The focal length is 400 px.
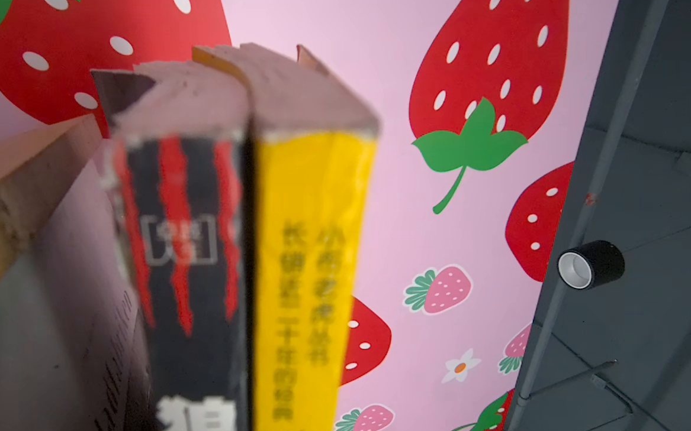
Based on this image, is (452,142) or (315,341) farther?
(452,142)

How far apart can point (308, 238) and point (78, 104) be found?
0.292 m

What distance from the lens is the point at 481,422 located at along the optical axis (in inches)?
28.47

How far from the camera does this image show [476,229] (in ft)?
1.656

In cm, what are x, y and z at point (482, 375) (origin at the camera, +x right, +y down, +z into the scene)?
(20.2, 23.3, 65.6)

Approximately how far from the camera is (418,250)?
0.478 meters

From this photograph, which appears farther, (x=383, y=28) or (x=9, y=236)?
(x=383, y=28)

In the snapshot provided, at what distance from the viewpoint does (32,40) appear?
231 millimetres

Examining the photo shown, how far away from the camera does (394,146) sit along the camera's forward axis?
0.404m

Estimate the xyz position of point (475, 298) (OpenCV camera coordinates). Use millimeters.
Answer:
(159, 104, 560)

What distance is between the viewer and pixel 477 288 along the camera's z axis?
55.4cm

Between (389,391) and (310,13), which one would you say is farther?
(389,391)

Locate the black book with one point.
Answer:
[194, 270]

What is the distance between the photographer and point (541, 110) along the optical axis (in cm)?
47.0

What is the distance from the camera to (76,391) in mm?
100

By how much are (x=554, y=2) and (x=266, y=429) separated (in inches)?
17.93

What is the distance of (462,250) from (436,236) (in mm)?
48

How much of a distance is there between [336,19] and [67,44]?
7.72 inches
